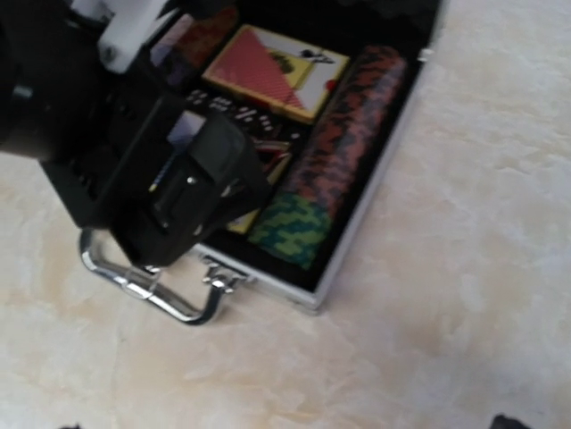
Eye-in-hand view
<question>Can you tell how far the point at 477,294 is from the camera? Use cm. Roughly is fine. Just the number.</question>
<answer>27</answer>
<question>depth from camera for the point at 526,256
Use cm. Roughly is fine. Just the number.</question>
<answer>28</answer>
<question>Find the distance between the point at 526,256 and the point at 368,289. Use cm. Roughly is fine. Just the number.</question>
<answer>11</answer>
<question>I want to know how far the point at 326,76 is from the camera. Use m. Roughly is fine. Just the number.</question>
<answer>0.32</answer>
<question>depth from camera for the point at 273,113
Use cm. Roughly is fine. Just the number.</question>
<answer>32</answer>
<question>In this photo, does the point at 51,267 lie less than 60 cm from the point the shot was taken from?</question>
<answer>yes</answer>
